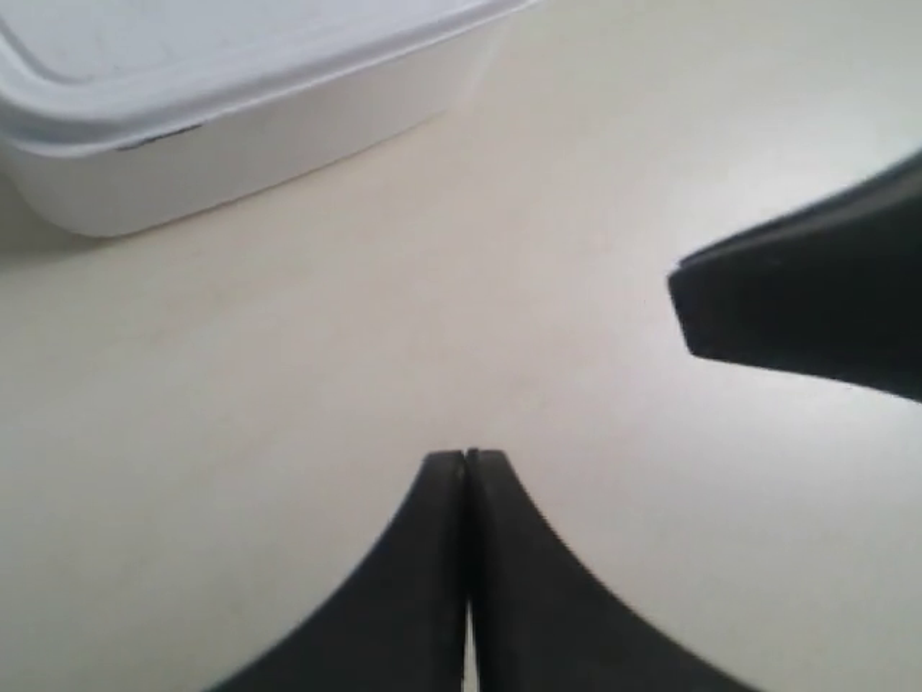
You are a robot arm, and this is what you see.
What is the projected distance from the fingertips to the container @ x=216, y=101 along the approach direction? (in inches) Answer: 3.9 inches.
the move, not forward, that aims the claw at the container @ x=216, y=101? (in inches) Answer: 2.6 inches to the left and 2.3 inches up.
